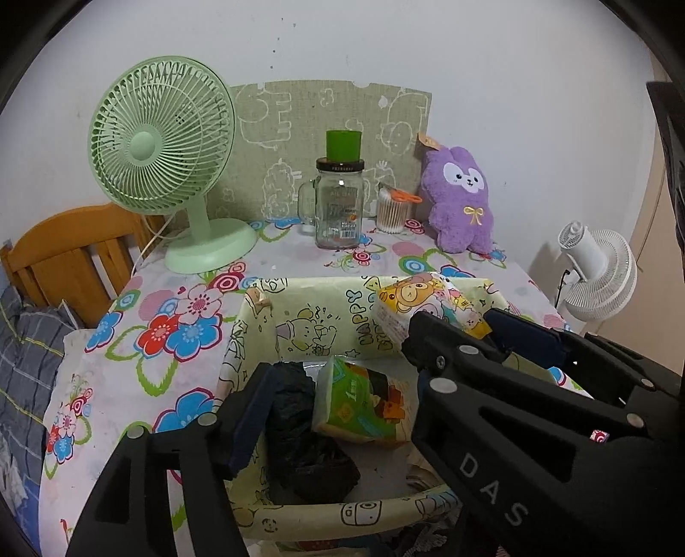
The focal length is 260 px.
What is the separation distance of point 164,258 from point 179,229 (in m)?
0.123

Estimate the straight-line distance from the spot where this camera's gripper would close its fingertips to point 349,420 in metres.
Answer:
0.048

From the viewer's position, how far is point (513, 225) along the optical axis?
57.9 cm

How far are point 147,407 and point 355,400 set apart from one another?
20.4cm

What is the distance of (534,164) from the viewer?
470 millimetres

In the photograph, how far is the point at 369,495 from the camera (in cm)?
15.1

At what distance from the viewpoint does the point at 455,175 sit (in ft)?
1.332

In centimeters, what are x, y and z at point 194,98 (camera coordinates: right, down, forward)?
(-16.3, -21.7, 18.6)

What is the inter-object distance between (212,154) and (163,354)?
0.238m

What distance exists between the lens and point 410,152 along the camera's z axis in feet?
1.496

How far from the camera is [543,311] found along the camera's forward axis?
1.063 feet

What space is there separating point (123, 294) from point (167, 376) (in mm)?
213

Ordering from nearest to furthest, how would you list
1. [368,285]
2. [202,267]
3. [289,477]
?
[289,477], [368,285], [202,267]

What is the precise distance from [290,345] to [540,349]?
0.183m

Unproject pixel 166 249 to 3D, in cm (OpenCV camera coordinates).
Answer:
(-34.5, -9.7, 41.6)

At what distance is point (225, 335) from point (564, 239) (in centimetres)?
76.3

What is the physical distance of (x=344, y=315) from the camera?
0.653ft

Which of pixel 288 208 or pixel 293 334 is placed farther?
pixel 288 208

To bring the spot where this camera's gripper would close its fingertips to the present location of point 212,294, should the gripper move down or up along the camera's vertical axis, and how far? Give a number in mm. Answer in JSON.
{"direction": "up", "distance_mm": 41}

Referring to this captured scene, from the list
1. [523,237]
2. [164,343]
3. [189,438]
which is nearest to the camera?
[189,438]

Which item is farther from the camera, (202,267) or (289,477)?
(202,267)

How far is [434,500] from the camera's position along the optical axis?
0.078m

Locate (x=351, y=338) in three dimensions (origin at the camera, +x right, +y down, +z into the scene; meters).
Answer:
(0.005, 0.031, 0.214)

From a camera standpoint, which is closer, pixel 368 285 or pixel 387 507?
pixel 387 507

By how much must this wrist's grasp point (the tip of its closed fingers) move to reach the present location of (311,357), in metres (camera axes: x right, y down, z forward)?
(-0.029, 0.016, 0.095)

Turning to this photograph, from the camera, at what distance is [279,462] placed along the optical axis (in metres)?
0.134

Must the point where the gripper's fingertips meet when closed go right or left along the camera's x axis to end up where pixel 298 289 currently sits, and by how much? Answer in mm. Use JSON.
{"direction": "left", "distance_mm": 33}
